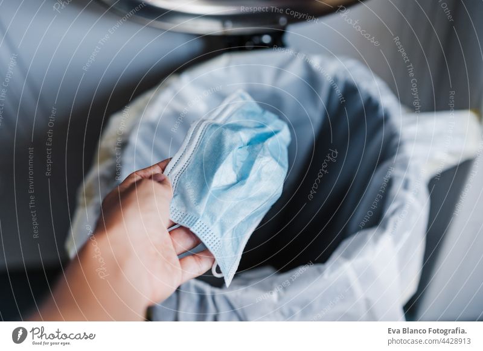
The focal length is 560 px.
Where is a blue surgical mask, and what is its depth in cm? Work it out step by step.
Position in the image: (228, 178)
Opposite edges: (212, 270), (250, 96)
Apparent size = √((250 - 212)² + (270 - 96)²) = 178 px
Real size ≈ 14.1 cm
Distance from the camera = focal length × real size / apparent size = 560 × 14.1 / 178 = 44.4 cm
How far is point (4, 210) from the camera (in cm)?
43.3
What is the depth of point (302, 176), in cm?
56.8
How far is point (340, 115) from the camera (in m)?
0.55
